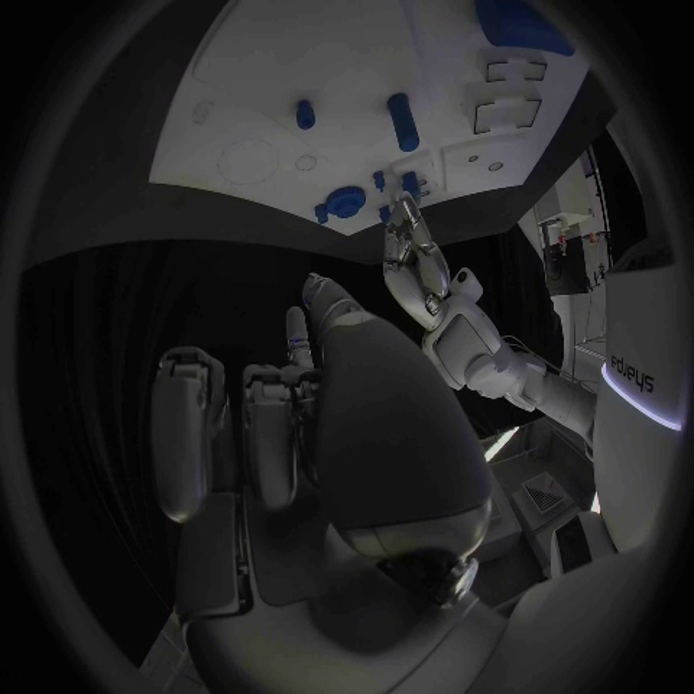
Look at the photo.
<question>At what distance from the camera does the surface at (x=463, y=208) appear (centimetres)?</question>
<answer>34.7 centimetres.</answer>
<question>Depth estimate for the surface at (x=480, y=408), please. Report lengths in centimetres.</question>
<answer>101.9 centimetres.</answer>
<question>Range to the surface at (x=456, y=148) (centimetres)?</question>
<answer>16.3 centimetres.</answer>
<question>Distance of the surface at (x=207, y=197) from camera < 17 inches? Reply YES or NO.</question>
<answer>YES.</answer>
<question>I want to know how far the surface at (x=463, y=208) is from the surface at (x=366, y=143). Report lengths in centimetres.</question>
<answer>33.3 centimetres.</answer>
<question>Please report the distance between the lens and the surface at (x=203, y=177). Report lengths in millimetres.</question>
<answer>137 millimetres.</answer>
